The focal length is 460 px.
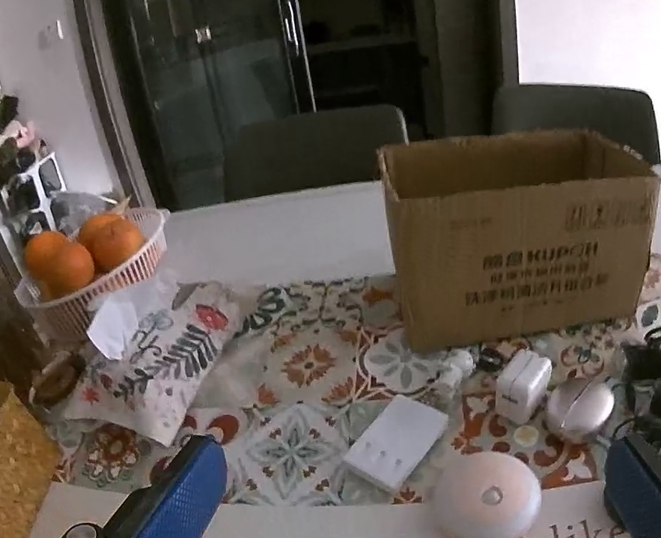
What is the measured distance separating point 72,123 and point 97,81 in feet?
0.74

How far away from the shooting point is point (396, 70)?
269.8cm

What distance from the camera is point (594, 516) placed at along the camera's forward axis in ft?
0.78

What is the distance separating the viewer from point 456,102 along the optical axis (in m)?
1.67

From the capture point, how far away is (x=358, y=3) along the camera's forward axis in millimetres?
2486

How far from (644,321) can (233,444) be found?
405 mm

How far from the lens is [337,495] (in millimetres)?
308

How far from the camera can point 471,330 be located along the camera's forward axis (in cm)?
39.0

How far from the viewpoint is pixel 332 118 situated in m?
0.83

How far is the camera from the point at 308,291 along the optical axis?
0.54 meters

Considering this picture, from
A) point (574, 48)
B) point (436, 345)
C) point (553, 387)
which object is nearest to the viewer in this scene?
point (553, 387)

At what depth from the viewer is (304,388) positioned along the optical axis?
40.8cm

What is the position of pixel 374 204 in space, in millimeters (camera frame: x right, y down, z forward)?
(67, -101, 710)

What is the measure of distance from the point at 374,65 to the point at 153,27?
60.64 inches

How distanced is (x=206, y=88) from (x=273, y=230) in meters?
1.24

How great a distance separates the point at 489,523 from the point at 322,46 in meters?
2.88

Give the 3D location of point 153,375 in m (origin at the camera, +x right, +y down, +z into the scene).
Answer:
(-0.160, 0.090, 0.383)

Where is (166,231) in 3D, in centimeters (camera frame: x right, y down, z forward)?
(-30.2, -7.1, 80.7)

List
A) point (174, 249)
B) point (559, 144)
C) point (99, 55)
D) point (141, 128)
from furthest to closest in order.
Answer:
point (141, 128)
point (99, 55)
point (174, 249)
point (559, 144)

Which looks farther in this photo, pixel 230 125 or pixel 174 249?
pixel 230 125

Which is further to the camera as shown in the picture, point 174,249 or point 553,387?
point 174,249

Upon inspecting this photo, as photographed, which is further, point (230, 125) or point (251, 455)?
point (230, 125)

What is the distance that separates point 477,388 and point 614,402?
0.12 m
